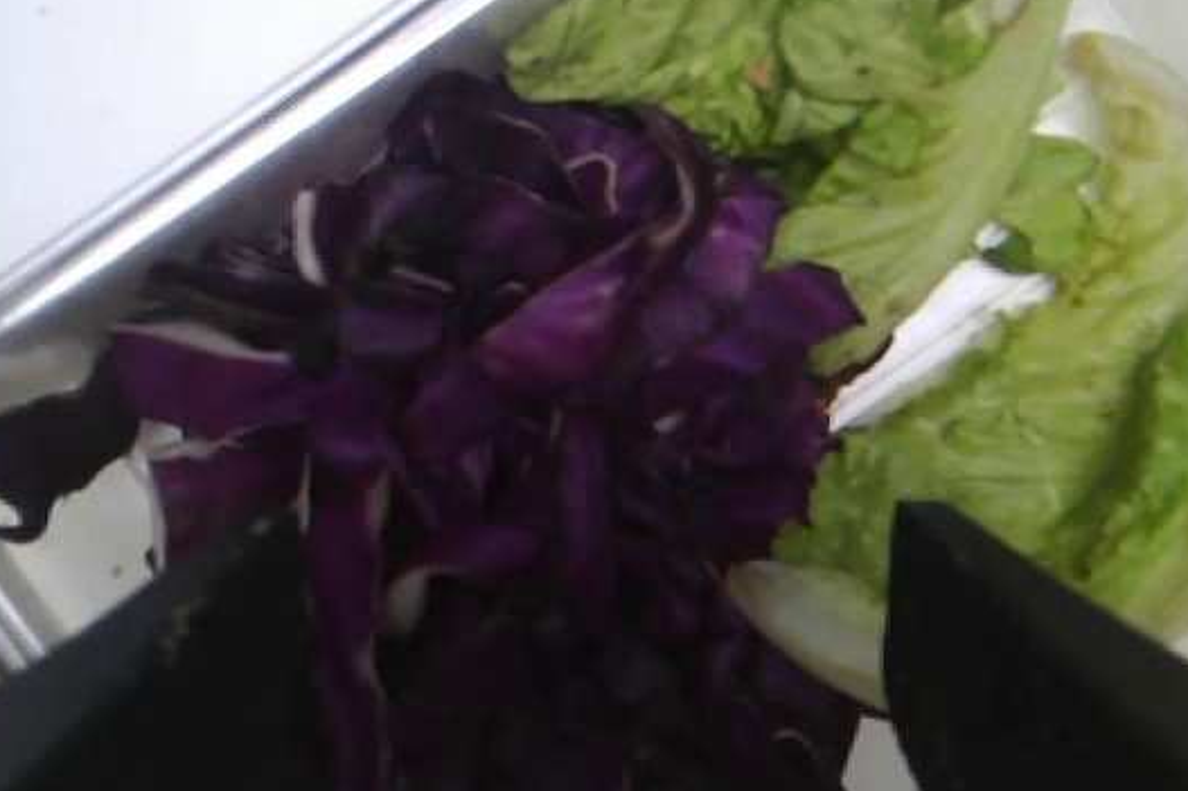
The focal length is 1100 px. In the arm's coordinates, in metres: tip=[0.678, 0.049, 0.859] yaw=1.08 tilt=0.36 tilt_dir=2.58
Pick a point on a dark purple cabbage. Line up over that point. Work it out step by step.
Dark purple cabbage: pixel (564, 517)
Going straight down, the gripper lands at: (585, 514)
Gap right in the picture ≈ -0.004 m
Gap up in the picture ≈ 0.000 m
Picture right, in the arm's axes = (cos(yaw), sin(yaw)) = (cos(1.08), sin(1.08)) = (0.471, 0.882)
Picture up, in the arm's axes = (-sin(yaw), cos(yaw)) = (-0.882, 0.471)
Move = gap right × picture right + gap up × picture up = -0.004 × (0.471, 0.882) + 0.000 × (-0.882, 0.471) = (-0.002, -0.004) m
Goal = tip + move = (0.678, 0.049) + (-0.002, -0.004) = (0.676, 0.045) m
Length of the move = √((-0.002)² + (-0.004)²) = 0.004 m
Lined up already (within 0.02 m)? 0.004 < 0.02, so yes
